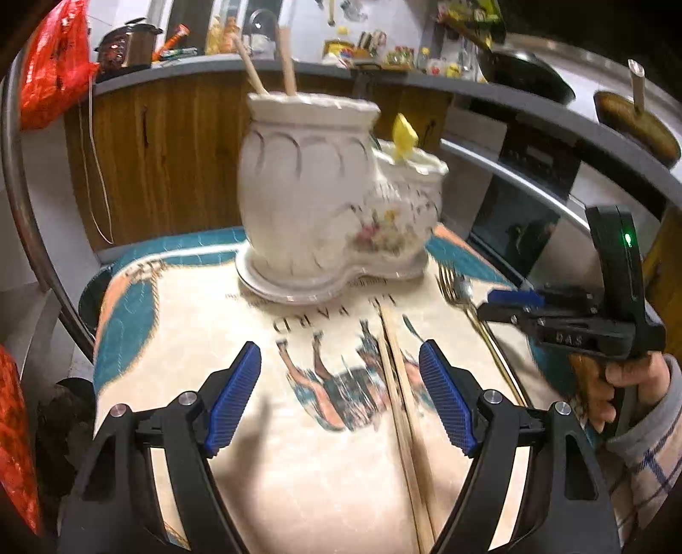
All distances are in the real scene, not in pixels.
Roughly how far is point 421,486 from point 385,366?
8.7 centimetres

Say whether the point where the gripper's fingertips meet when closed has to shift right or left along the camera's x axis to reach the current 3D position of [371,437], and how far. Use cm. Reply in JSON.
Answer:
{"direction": "right", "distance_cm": 2.0}

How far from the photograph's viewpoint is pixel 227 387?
0.267 ft

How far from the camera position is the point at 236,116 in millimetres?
769

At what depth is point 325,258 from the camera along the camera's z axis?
0.18 m

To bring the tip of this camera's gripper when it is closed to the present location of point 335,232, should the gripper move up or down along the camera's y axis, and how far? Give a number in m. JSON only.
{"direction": "up", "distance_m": 0.064}

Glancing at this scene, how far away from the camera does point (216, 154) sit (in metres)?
0.83

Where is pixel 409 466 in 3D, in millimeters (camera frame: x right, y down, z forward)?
(42, 108, 119)

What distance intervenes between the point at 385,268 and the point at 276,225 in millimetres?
110

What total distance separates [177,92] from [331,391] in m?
1.01

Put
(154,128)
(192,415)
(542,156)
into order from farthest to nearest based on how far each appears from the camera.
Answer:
(154,128)
(542,156)
(192,415)

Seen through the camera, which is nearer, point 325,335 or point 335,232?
point 335,232

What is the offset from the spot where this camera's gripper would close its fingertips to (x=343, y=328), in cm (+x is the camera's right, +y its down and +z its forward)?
(0.4, 0.2, 6.8)

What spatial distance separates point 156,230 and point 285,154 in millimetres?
1081

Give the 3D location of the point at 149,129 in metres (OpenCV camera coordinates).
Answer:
(-0.672, -0.536, 0.641)

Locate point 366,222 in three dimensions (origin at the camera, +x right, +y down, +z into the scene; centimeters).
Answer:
(2.0, -4.0, 18.0)

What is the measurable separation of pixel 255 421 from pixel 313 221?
0.404 feet

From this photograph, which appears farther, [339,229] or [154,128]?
[154,128]

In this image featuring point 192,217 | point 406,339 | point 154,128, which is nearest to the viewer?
point 406,339

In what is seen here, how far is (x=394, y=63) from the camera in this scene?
0.99 m

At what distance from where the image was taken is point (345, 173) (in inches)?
5.60

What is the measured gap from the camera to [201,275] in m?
0.21

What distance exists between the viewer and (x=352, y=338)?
193 mm

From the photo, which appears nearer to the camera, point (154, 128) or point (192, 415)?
point (192, 415)

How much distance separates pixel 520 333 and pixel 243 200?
0.28 meters

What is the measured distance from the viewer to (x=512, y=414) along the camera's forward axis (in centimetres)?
6.1

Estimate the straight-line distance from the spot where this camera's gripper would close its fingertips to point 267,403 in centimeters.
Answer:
5.9
